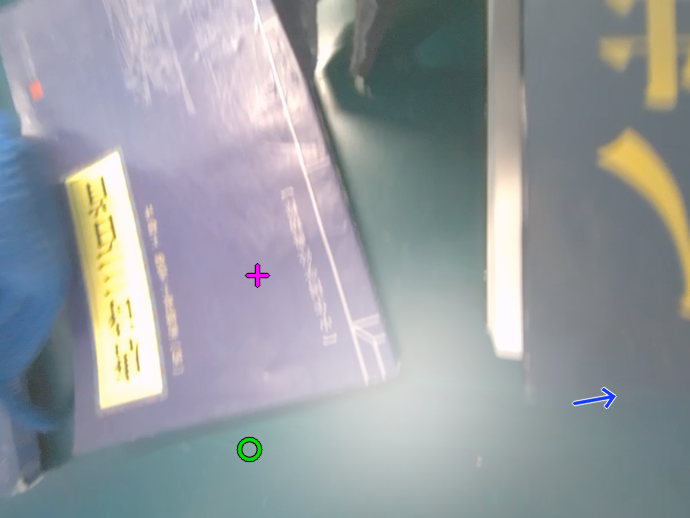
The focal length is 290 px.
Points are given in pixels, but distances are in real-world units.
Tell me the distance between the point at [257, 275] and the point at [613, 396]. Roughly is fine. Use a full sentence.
The segment joining the point at [257, 275] and the point at [613, 396] has a length of 107 millimetres.
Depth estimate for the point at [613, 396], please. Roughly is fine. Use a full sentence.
The point at [613, 396] lies at roughly 79 millimetres from the camera.
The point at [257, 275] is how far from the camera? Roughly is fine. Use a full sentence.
In camera coordinates, the point at [257, 275] has a depth of 102 millimetres.
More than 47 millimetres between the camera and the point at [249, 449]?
yes
